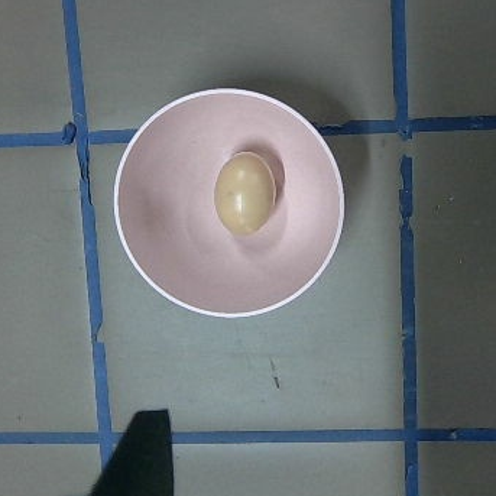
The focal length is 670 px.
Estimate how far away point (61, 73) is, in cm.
49.2
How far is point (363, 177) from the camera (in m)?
0.49
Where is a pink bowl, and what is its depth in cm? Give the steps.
Pixel: (207, 269)
Opposite edges: (114, 203), (343, 203)
Size in the image = 343 - 114 = 229 px
Actual size ≈ 14.8 cm
Depth = focal length · actual size / size in the image = 670 · 14.8 / 229 = 43.3 cm
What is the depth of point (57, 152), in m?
0.50
